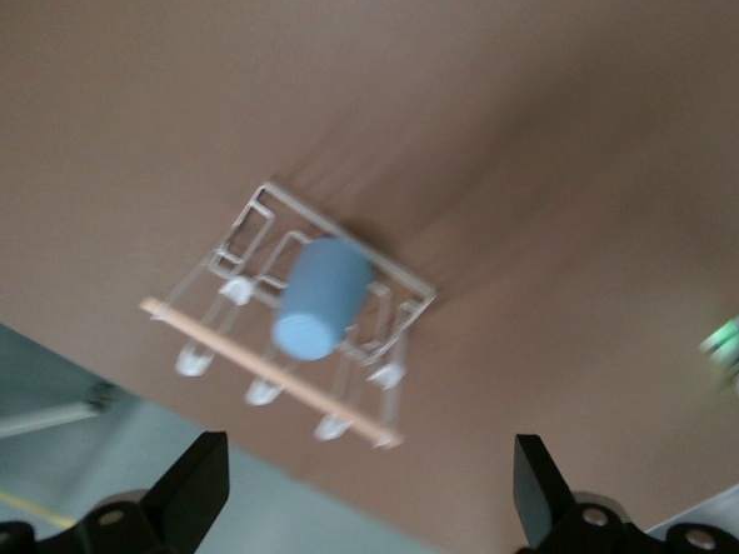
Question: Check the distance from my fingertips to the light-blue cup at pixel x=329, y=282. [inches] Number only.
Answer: 11.6

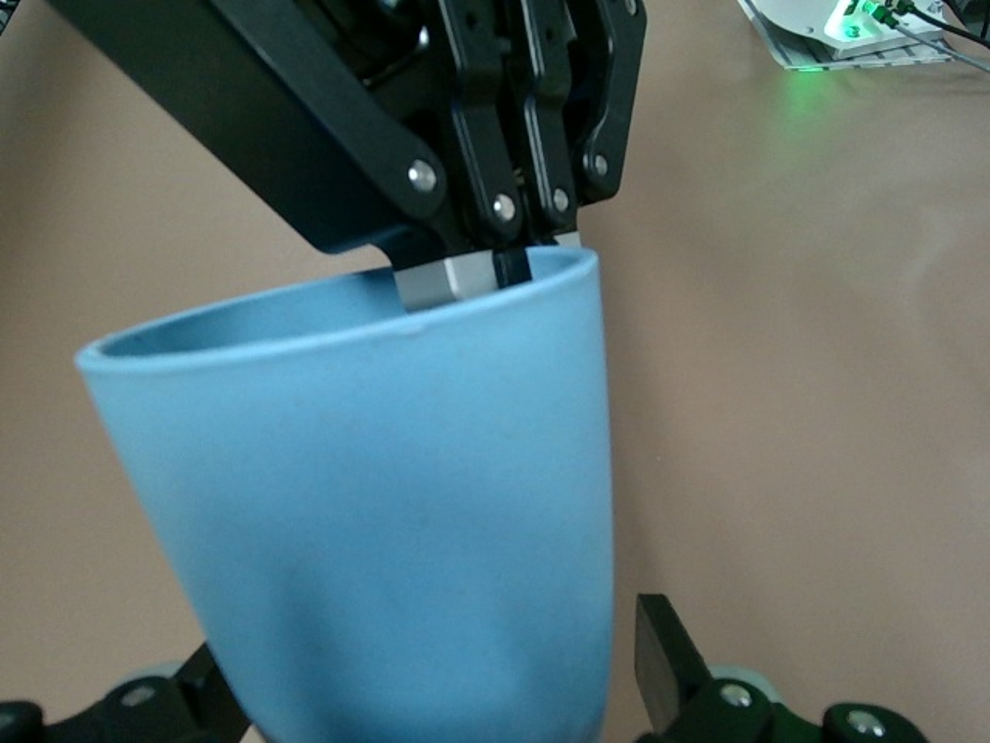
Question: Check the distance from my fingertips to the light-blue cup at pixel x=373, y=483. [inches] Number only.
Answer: 3.7

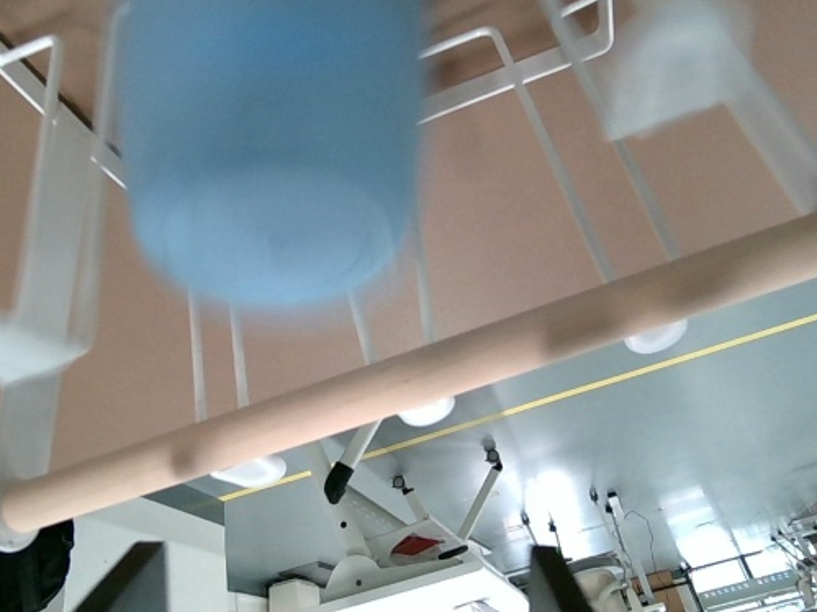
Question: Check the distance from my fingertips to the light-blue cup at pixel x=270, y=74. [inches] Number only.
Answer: 4.6

